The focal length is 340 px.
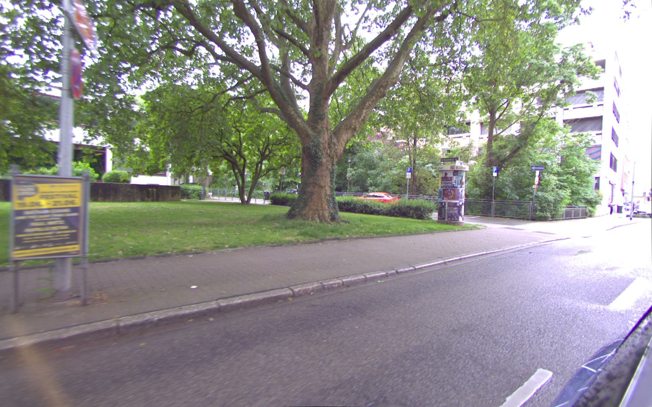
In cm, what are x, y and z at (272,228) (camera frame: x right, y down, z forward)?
(-153, 87, 1046)

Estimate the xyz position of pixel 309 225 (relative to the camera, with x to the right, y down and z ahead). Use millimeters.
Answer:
(-382, 812, 10901)

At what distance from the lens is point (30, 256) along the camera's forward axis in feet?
12.5

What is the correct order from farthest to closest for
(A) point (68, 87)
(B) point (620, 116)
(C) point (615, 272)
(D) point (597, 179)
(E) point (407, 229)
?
(B) point (620, 116), (D) point (597, 179), (E) point (407, 229), (C) point (615, 272), (A) point (68, 87)

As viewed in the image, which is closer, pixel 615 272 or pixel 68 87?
pixel 68 87

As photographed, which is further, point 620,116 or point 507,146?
point 620,116

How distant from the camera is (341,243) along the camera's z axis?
30.6ft

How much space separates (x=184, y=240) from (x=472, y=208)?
23.9 metres

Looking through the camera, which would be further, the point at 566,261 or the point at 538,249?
the point at 538,249

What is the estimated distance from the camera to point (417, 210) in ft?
66.1

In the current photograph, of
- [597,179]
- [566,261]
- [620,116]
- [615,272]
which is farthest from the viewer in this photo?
[620,116]

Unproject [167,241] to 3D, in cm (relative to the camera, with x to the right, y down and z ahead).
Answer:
(-356, 92, 777)

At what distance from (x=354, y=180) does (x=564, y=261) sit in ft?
93.3

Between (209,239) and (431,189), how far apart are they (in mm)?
25631

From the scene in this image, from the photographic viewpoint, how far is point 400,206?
21.0 meters

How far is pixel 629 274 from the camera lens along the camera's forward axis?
7012 mm

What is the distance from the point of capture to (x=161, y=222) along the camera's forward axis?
11.6 m

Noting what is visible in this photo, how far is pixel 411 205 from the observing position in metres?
20.9

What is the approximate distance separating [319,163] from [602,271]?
809cm

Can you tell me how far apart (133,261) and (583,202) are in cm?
3803

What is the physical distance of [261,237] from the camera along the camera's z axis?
895 centimetres

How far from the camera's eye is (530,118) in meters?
23.3

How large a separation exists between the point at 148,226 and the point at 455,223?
12786 millimetres
